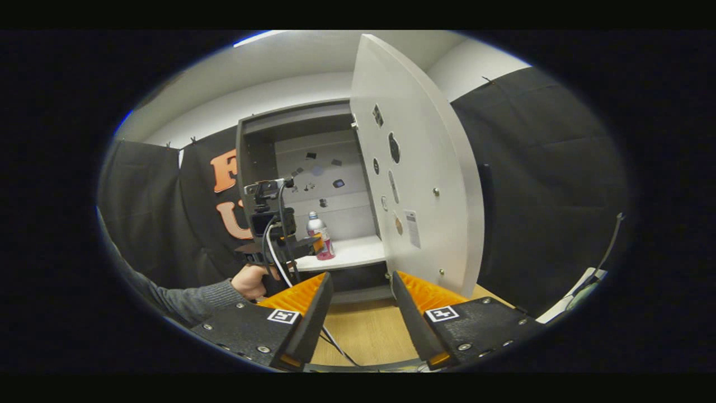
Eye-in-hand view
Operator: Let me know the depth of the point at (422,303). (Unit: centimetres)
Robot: 9.2
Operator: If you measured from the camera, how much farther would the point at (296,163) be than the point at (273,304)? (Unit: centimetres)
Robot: 64.6
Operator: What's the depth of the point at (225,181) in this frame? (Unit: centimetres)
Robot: 70.1
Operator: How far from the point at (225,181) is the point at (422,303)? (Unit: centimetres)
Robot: 104.4
